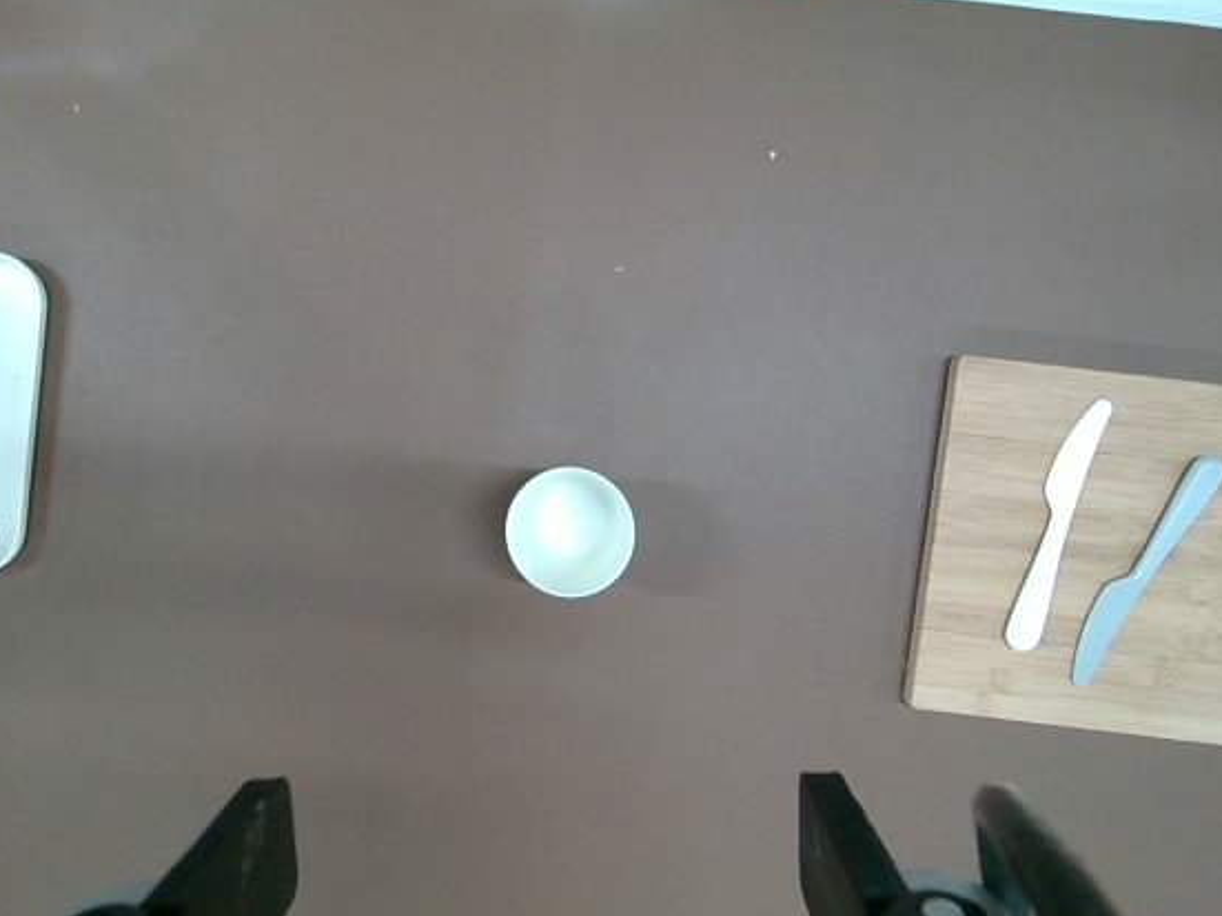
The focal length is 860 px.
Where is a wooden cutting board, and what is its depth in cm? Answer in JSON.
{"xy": [1196, 670], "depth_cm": 56.5}
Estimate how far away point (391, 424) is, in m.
0.59
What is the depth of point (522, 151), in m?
0.57
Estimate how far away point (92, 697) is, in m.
0.60
